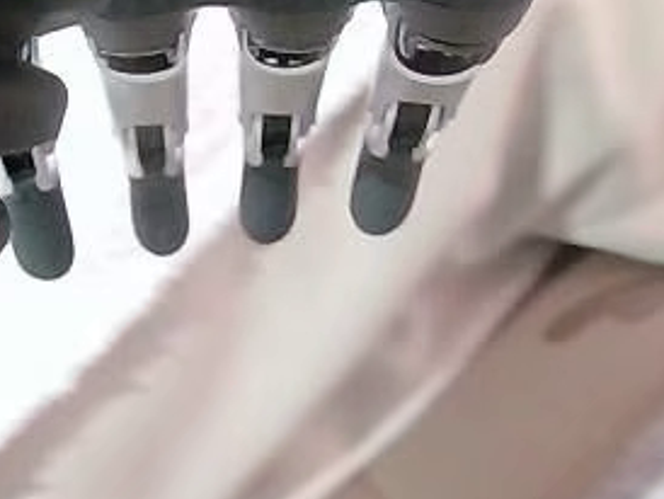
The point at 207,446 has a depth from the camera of 30.3 centimeters.
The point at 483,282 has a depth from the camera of 41.8 centimeters.
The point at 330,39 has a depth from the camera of 12.1 centimeters.
